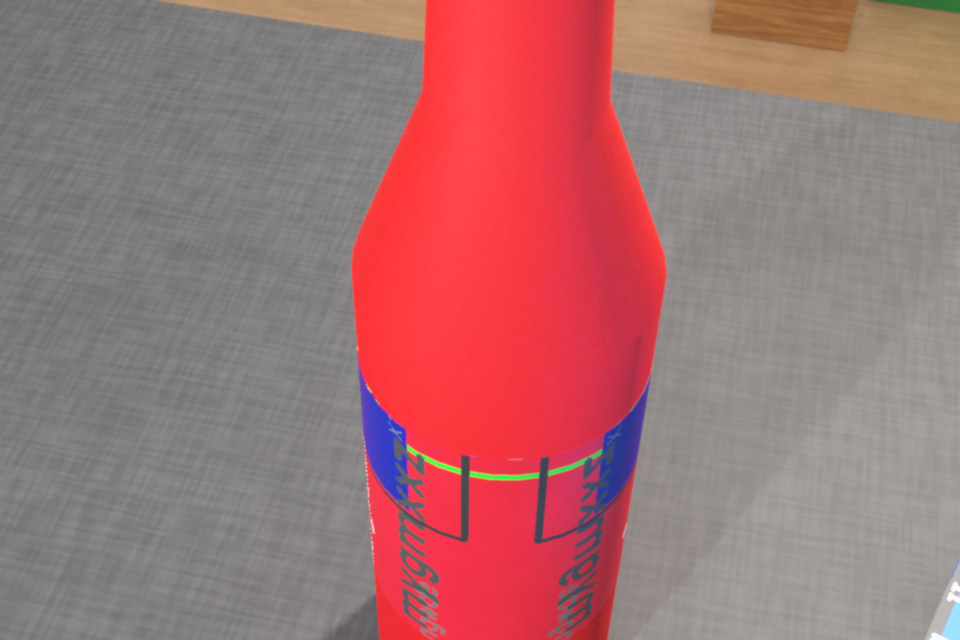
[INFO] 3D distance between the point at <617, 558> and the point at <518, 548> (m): 0.04
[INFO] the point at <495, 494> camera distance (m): 0.27
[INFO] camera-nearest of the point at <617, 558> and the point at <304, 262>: point at <617, 558>
